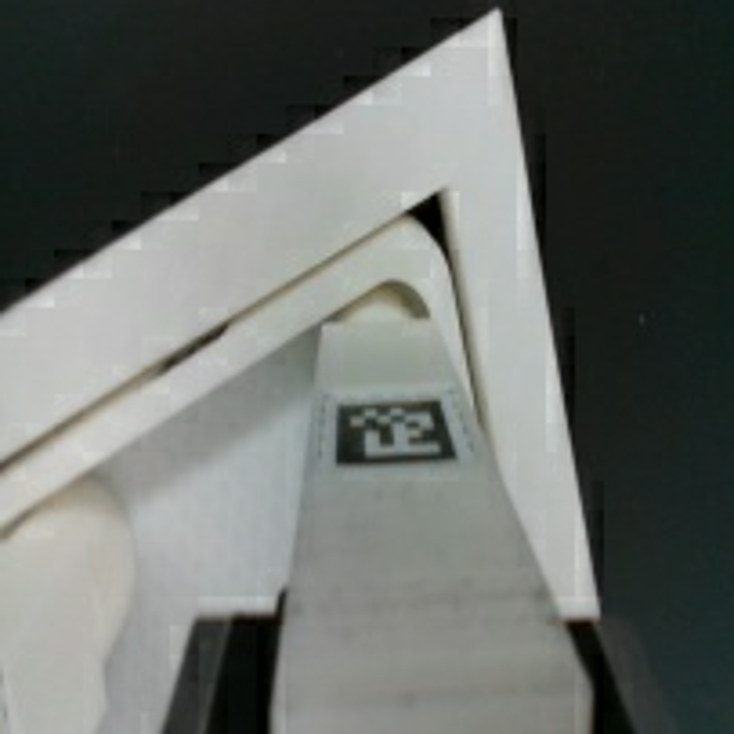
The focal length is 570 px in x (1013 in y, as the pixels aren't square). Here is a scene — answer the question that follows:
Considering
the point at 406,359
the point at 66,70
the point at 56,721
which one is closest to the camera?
the point at 406,359

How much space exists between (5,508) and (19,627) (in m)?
0.031

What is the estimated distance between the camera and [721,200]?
0.181 meters

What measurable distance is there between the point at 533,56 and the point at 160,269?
11.5 cm

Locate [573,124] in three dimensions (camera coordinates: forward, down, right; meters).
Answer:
(0.177, -0.043, 0.064)

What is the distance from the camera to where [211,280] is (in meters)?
0.151

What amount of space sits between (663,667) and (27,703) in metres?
0.193

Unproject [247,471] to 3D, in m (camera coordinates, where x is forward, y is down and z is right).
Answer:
(0.185, 0.019, -0.039)

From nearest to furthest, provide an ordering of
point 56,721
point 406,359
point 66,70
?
point 406,359 < point 56,721 < point 66,70

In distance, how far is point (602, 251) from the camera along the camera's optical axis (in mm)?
182

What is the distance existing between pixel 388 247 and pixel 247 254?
37 millimetres

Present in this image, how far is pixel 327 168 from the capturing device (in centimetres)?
14.9

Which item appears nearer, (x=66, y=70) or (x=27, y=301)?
(x=27, y=301)

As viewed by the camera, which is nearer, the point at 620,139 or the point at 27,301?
the point at 27,301

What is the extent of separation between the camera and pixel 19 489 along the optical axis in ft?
0.530

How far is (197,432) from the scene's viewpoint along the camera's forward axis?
0.184 meters

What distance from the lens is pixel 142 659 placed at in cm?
19.3

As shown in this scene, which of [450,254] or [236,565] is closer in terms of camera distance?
[450,254]

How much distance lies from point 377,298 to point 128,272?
6.6 cm

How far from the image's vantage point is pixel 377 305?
0.159 meters

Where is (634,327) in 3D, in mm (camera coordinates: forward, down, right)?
(185, -7, 87)

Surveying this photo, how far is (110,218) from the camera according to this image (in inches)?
6.99

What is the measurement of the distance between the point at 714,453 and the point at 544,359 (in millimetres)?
77
